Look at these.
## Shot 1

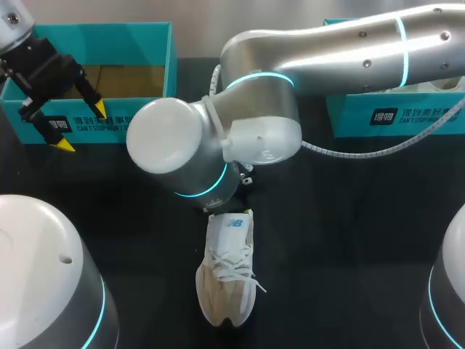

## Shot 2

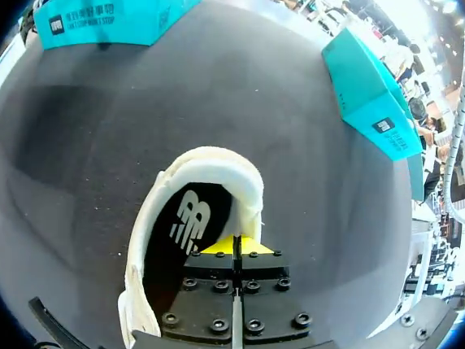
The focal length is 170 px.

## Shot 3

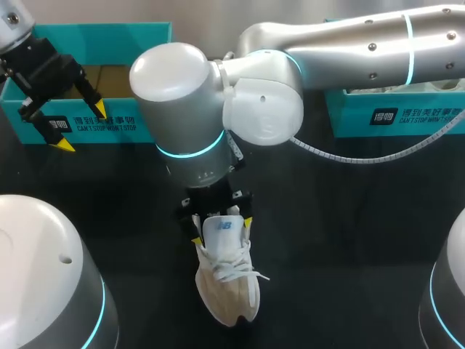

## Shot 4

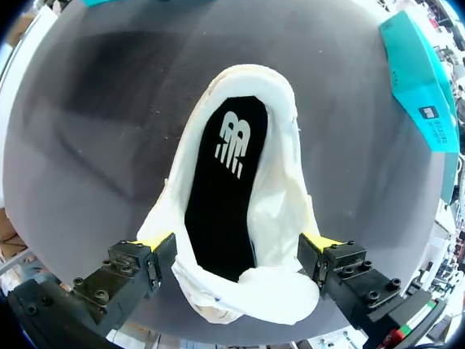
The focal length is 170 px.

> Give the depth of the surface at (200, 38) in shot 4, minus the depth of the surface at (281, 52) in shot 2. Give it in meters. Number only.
-0.126
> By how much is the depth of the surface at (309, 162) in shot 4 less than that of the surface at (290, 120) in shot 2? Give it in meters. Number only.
0.043
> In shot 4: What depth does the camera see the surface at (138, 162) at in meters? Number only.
0.189
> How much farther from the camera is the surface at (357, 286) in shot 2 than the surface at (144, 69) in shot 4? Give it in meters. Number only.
0.057
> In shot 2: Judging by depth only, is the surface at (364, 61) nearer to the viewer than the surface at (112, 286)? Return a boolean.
False
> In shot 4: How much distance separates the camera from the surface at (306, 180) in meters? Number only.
0.213
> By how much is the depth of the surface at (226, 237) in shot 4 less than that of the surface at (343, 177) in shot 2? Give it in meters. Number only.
0.086
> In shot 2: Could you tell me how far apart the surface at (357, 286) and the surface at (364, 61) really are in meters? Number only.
0.501
